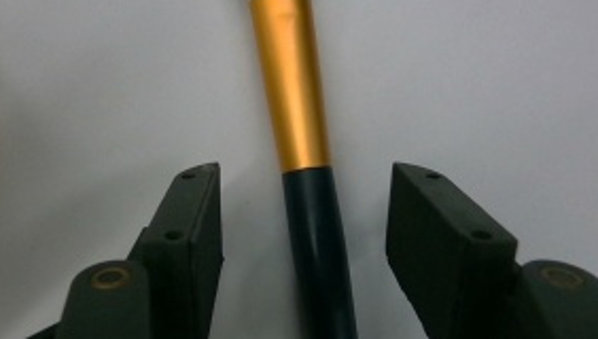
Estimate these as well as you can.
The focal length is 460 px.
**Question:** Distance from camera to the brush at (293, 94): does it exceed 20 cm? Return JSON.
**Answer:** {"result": false}

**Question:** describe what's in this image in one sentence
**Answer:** A dark-handled brush with a gold metallic section lies on a plain light surface between two black gripper fingers.

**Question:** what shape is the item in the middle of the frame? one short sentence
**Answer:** It is long, thin and rod-like.

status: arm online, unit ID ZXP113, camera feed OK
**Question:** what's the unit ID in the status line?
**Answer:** Unit ID is ZXP113

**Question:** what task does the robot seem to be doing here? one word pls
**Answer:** Grasping

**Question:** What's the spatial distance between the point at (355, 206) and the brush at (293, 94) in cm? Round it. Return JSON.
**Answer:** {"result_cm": 3}

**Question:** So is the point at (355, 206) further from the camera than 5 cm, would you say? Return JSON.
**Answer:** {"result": true}

